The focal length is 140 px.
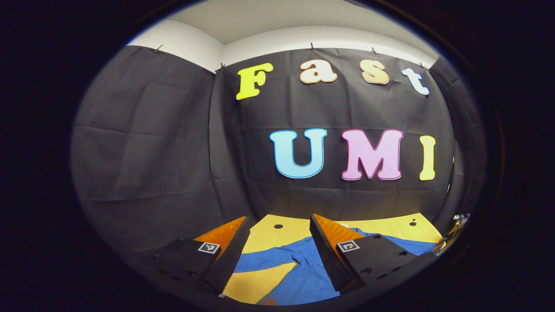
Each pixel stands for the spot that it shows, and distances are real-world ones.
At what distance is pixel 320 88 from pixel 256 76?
1.629 ft

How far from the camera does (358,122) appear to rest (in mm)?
627

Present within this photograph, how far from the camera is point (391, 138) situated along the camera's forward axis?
545mm

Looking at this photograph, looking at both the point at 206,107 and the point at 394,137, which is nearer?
the point at 394,137

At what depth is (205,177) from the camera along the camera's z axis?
917 millimetres

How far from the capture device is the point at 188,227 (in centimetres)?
66.9

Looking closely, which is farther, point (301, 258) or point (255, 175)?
point (255, 175)

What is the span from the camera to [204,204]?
846mm

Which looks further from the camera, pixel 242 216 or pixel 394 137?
pixel 242 216

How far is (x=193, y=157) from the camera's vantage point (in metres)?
0.846

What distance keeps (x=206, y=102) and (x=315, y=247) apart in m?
1.363

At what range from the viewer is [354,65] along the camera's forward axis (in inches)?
22.51

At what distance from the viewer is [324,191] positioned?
75.8 cm

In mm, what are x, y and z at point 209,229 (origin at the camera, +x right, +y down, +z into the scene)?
(-502, 590, 817)

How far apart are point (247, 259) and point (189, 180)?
2.188 feet

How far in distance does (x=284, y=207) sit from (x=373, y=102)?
3.047ft

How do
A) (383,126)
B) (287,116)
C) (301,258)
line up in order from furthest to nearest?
1. (287,116)
2. (383,126)
3. (301,258)

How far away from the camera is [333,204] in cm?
74.2

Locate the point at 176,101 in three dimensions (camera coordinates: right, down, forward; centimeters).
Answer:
(-71.7, -46.6, 70.7)

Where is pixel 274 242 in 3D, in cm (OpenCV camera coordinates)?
(-1.3, 46.2, 56.6)

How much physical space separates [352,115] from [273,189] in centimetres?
70.2

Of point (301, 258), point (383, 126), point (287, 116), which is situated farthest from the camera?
point (287, 116)

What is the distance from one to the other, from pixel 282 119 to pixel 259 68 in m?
0.535
